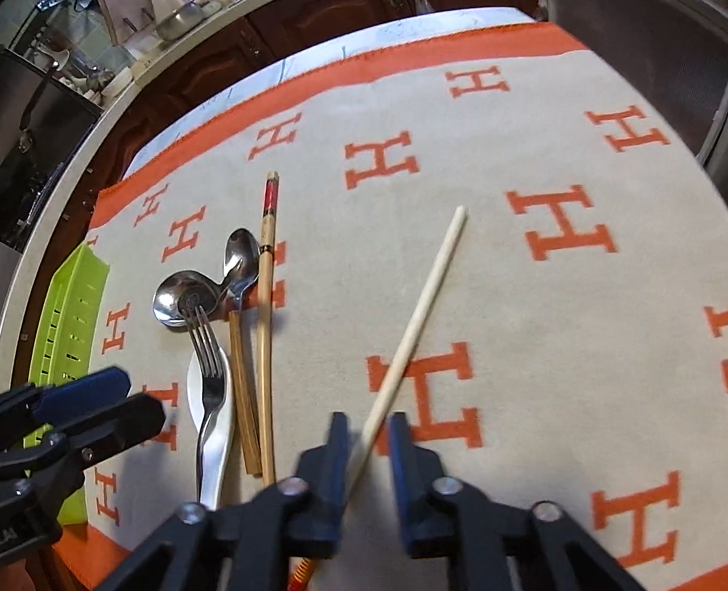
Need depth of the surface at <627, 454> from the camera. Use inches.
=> 3.5
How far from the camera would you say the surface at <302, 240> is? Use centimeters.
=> 19.1
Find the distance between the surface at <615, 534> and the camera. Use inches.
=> 2.9
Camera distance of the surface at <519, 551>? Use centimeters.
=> 5.6
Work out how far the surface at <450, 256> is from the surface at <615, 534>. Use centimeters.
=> 14.7
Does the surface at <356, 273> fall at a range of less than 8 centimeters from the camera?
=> no
